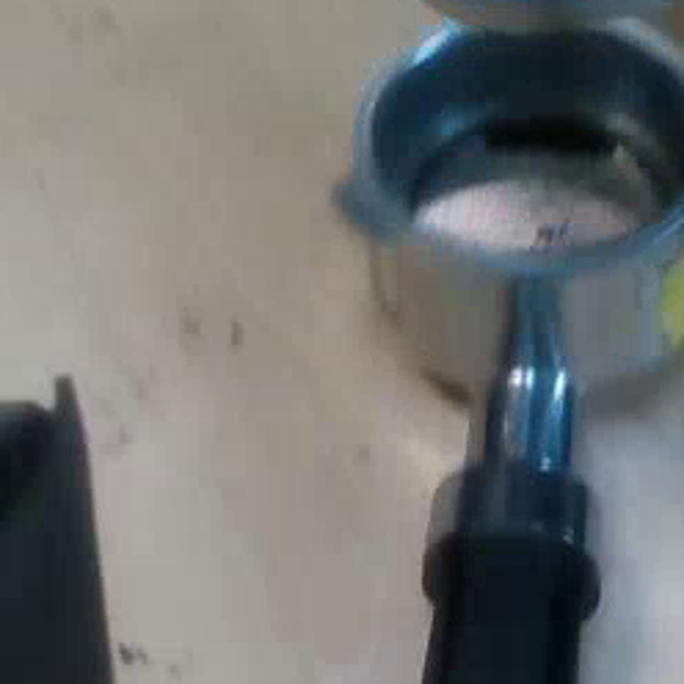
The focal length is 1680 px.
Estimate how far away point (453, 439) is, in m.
0.272
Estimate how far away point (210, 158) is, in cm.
30.8
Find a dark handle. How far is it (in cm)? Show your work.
Pixel: (514, 597)
Endpoints: (427, 661), (575, 676)
Size in the image = √((575 - 427)² + (676 - 661)²) = 149 px
True size ≈ 2.0 cm
Depth = focal length × true size / size in the image = 1680 × 2.0 / 149 = 22.6 cm
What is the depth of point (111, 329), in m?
0.283
